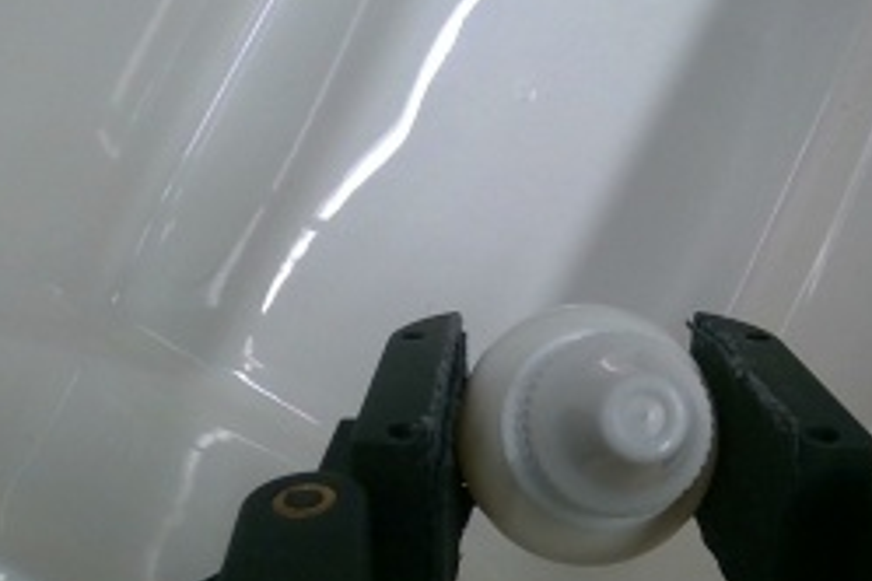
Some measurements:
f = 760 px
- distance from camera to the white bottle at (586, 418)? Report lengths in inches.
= 3.1
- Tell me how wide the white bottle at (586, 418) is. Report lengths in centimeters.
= 2.9
